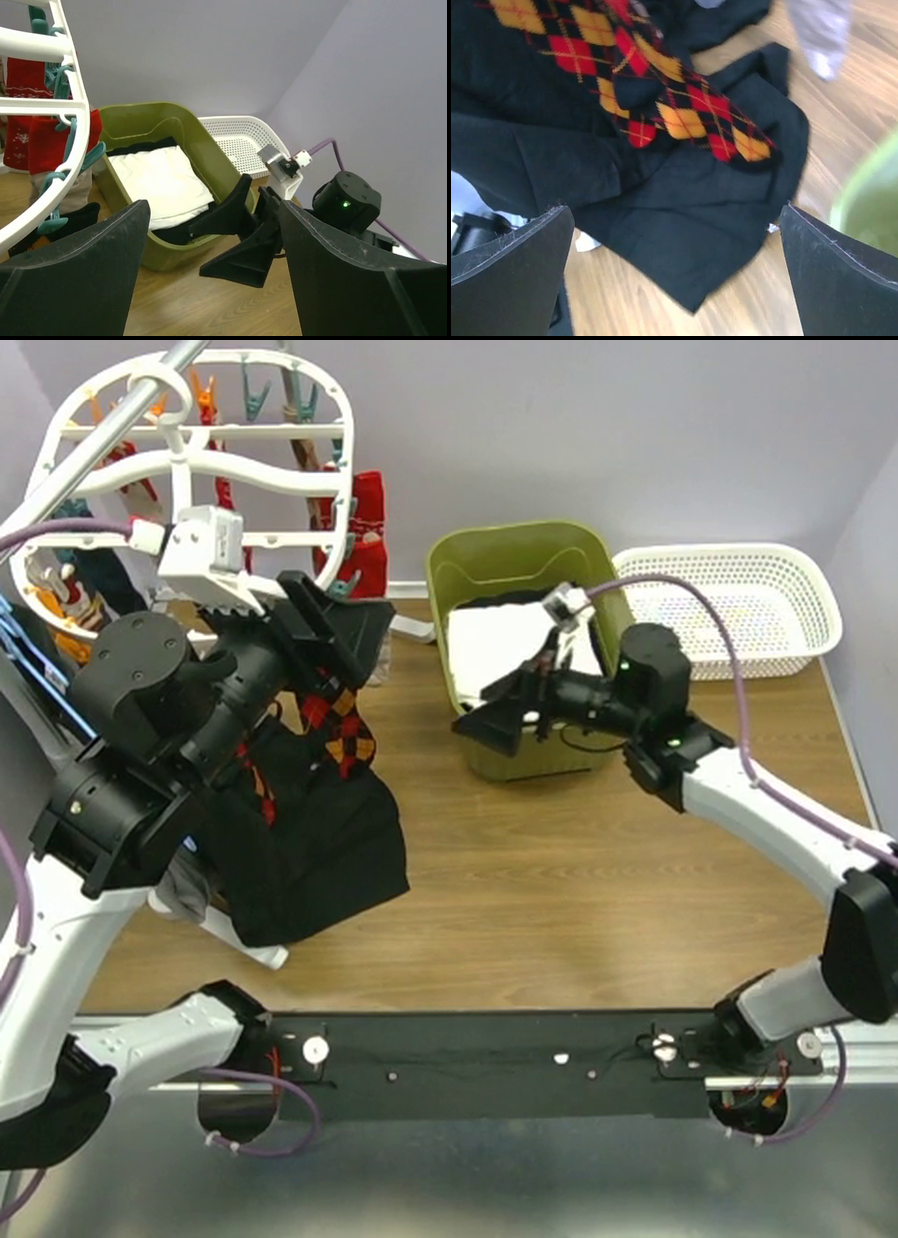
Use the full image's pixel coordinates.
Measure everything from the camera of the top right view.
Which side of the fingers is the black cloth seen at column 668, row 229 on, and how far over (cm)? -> left 2.0 centimeters
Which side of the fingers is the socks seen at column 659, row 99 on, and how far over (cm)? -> left 1.9 centimeters
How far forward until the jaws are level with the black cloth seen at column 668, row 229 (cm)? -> 16.3 centimeters
